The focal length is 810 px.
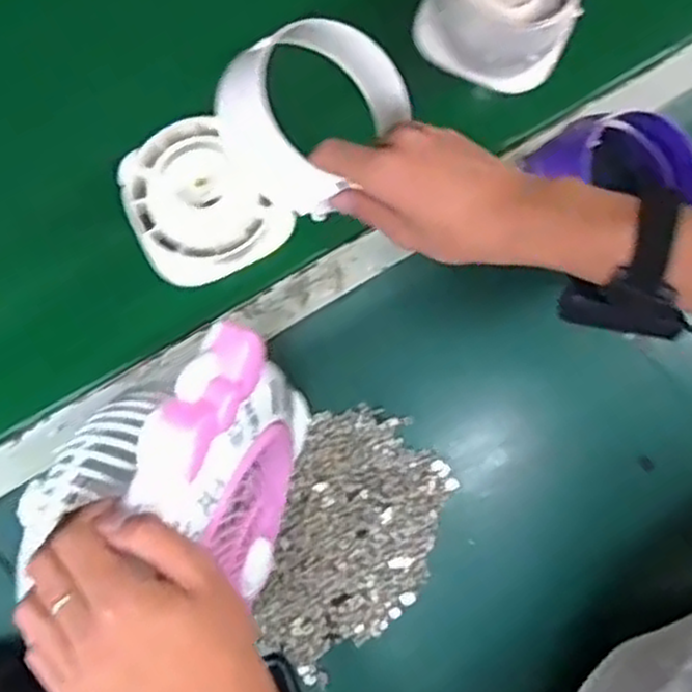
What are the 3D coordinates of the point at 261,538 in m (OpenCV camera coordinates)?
(-0.058, 0.125, 0.575)

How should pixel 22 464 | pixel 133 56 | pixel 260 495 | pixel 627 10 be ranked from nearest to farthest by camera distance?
pixel 260 495 → pixel 22 464 → pixel 627 10 → pixel 133 56

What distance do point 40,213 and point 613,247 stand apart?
897 millimetres

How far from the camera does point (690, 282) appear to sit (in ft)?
1.403

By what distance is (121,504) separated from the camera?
1.534 feet

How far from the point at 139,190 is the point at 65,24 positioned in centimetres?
52.1

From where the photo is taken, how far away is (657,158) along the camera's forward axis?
658 mm

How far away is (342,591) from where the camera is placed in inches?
27.02

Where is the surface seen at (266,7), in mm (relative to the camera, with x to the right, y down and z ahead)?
(-113, -478, 1082)

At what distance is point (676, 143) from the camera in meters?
0.645

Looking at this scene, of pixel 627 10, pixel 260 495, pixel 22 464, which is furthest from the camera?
pixel 627 10

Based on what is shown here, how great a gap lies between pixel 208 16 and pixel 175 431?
83.6 cm

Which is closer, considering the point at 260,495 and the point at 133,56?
the point at 260,495

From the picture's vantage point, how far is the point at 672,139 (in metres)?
0.644

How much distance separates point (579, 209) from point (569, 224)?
0.42 inches

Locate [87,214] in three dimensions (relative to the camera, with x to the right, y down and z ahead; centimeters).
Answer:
(-37.4, -19.4, 114.7)

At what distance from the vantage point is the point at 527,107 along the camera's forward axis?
40.85 inches

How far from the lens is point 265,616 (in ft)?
2.254

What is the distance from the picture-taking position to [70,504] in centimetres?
50.1

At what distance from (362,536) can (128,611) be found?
11.22 inches

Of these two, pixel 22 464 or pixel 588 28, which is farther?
pixel 588 28

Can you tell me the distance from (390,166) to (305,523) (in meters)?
0.340
